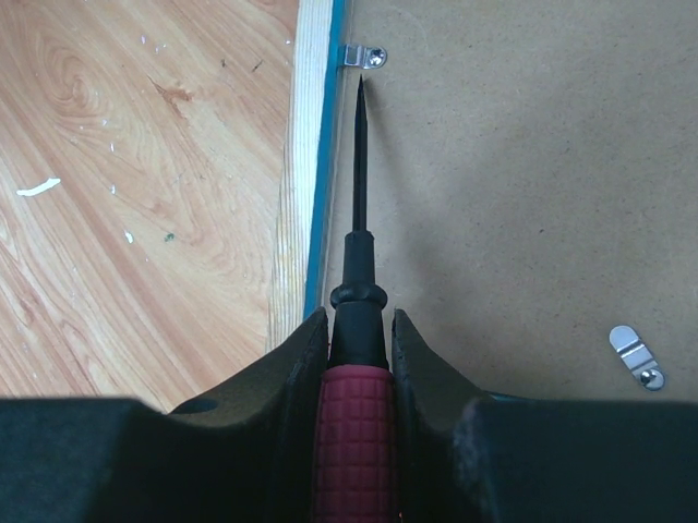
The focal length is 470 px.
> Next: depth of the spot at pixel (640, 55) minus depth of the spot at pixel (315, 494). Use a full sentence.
Along the optical axis, the spot at pixel (640, 55) is offset behind the spot at pixel (315, 494) by 0.043 m.
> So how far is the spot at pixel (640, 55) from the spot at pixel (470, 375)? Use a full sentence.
The vector from the spot at pixel (640, 55) to the spot at pixel (470, 375) has a length of 0.120 m.
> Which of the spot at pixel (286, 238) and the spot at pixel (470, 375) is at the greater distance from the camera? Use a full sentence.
Between the spot at pixel (286, 238) and the spot at pixel (470, 375), the more distant from the lens is the spot at pixel (286, 238).
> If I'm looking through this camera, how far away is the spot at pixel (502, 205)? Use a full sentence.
From the lens, the spot at pixel (502, 205) is about 0.160 m away.
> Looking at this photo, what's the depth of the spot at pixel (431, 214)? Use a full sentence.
Relative to the camera, the spot at pixel (431, 214) sits at a depth of 0.171 m.
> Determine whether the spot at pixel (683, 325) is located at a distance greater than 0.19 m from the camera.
nope
